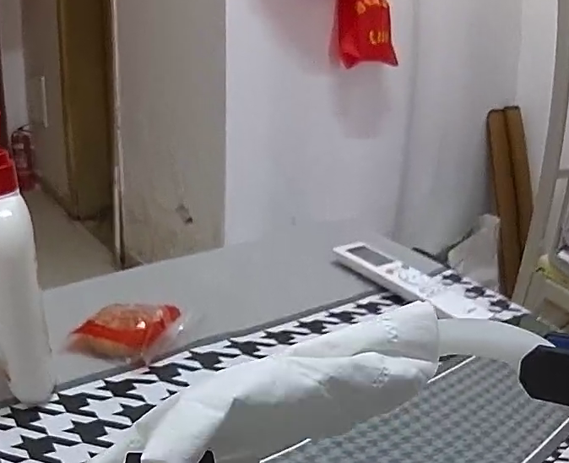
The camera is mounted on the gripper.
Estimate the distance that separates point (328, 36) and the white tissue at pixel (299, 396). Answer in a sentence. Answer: The vector from point (328, 36) to the white tissue at pixel (299, 396) has a length of 61.1in.
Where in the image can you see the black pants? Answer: I can't find the black pants in this picture.
